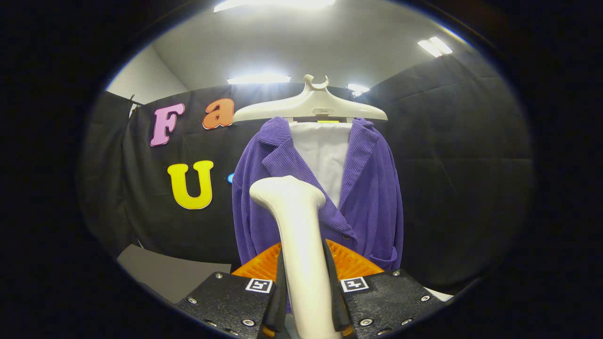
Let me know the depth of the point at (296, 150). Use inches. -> I'd estimate 11.1in.
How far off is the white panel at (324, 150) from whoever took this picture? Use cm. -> Estimated at 30.4cm.
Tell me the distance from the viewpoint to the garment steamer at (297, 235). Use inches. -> Its depth is about 4.7in.
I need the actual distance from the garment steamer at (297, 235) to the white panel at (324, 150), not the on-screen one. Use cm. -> roughly 22.2cm
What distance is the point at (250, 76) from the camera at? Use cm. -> The camera is 205.6cm from the point at (250, 76).
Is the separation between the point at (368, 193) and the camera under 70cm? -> yes
